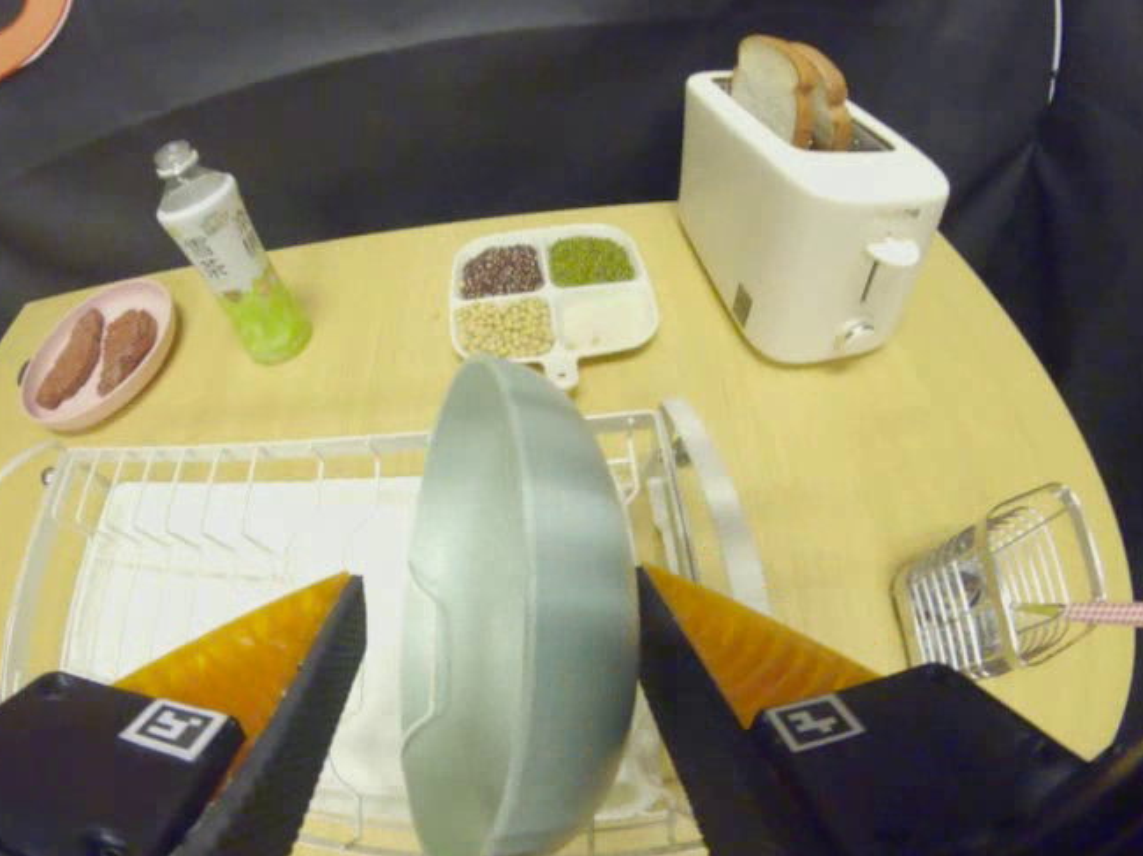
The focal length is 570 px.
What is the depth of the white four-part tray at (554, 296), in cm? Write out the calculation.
Real size: about 17.1 cm
Edges: (449, 304), (656, 304)
Size in the image = 656 - 449 = 207 px
Depth = focal length * real size / size in the image = 570 * 17.1 / 207 = 47.1 cm
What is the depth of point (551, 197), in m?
0.597
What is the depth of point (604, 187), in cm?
58.7
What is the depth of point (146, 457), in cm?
31.1
